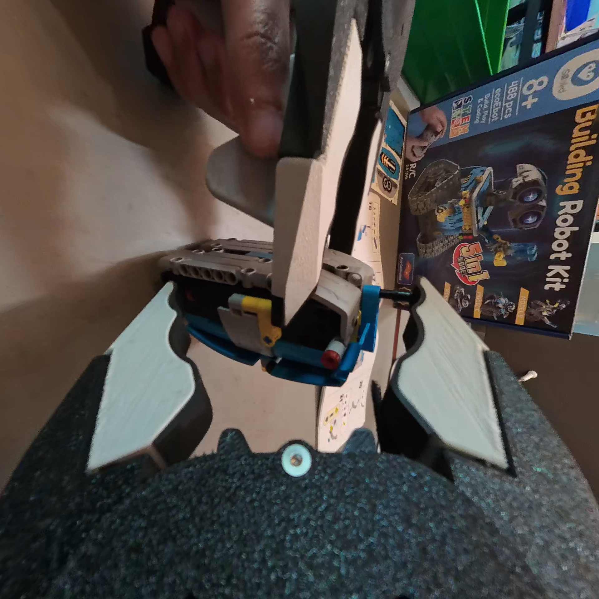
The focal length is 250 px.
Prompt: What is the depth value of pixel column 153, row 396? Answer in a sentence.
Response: The estimated depth of pixel column 153, row 396 from the camera is 6.8cm.

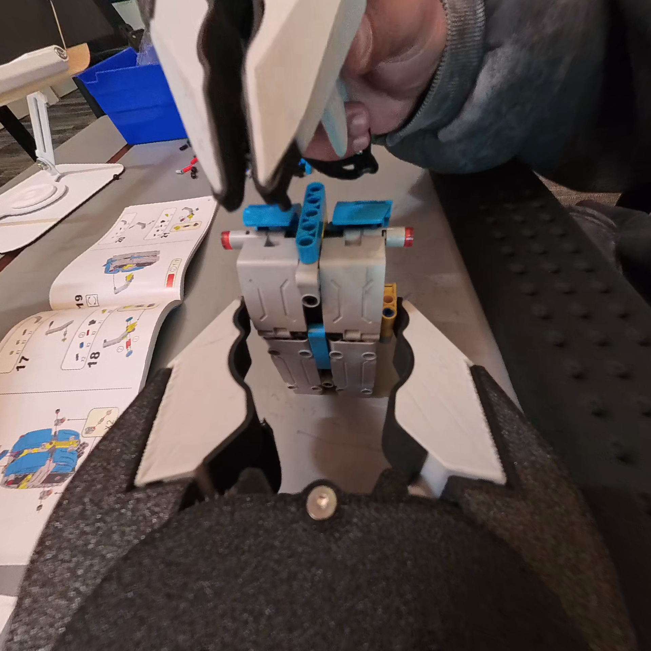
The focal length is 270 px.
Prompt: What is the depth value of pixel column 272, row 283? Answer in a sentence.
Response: The estimated depth of pixel column 272, row 283 from the camera is 10.4cm.

